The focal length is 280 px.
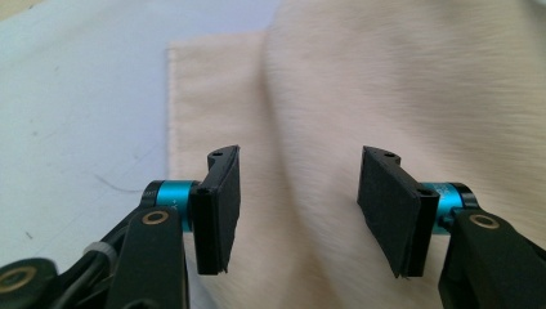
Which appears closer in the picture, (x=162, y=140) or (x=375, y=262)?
(x=375, y=262)

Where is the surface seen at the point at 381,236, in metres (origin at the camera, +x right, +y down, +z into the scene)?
(0.036, 0.027, 0.093)

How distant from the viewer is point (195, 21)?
271 mm

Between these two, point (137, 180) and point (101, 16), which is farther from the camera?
point (101, 16)

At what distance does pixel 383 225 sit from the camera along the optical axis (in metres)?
0.09

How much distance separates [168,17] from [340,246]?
0.27 m

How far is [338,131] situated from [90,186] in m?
0.16

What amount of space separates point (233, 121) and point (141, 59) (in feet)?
0.35

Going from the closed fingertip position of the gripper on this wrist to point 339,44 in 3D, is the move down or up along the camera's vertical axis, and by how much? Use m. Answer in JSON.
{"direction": "up", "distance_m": 0.085}

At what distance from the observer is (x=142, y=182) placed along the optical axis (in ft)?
0.57

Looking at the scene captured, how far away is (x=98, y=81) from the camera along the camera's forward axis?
0.22 meters

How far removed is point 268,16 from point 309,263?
9.28 inches

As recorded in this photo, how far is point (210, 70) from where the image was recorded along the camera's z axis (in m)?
0.23

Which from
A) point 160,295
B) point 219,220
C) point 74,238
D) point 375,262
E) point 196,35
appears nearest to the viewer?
point 160,295

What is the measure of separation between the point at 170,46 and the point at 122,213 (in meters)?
0.15

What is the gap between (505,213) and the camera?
121 mm

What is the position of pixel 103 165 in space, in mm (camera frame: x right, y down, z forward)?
(-111, 7, 181)

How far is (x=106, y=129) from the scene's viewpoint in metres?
0.20

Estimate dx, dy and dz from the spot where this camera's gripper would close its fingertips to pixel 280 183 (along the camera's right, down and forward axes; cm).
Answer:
(-0.5, 1.1, 6.3)

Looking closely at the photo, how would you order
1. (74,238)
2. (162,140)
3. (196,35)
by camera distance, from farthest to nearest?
(196,35)
(162,140)
(74,238)

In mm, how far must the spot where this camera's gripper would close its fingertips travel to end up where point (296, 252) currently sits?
61

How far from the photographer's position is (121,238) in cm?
7.2

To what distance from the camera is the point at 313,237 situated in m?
0.14

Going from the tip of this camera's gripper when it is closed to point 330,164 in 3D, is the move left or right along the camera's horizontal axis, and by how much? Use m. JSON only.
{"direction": "right", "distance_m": 0.022}

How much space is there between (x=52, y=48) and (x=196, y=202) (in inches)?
10.46

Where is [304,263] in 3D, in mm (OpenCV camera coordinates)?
(17, 58, 150)

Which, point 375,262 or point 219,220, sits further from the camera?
point 375,262
